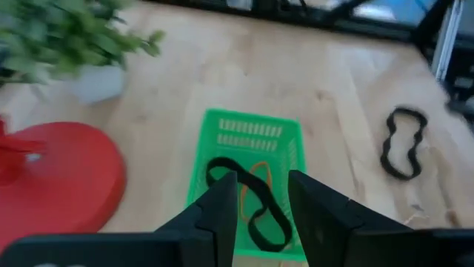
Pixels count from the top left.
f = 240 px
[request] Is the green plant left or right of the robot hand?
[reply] left
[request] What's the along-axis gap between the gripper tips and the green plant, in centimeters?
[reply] 14.7
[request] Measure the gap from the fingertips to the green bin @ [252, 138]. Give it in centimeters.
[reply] 19.1
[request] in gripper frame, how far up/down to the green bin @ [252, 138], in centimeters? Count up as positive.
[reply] -5.0
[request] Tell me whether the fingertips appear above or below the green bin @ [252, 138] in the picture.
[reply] below
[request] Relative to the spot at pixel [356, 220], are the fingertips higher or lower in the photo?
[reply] higher
